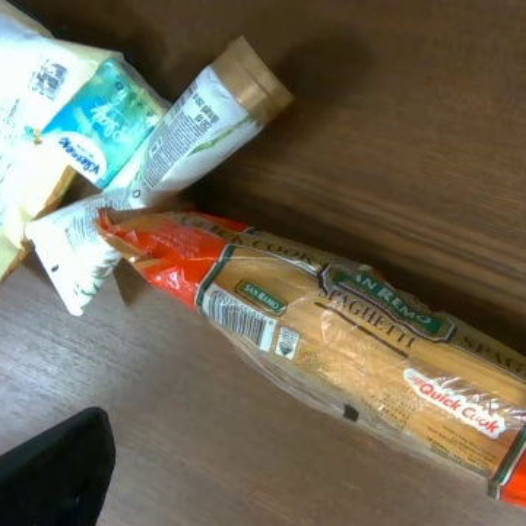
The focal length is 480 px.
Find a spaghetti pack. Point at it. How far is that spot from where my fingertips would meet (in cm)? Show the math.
Where the fingertips would meet: pixel (325, 435), depth ≈ 9.5 cm
Spaghetti pack: pixel (366, 358), depth ≈ 23.0 cm
Forward = object depth − fingertip depth = 23.0 − 9.5 = 13.5 cm
Right of the fingertips ≈ 2.0 cm
Down from the fingertips ≈ 1.2 cm
Total distance = √(forward² + right² + down²) = √(13.5² + 2.0² + 1.2²) = 13.7 cm
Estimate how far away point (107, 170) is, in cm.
32.3
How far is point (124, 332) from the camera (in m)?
0.339
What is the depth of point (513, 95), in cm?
26.9
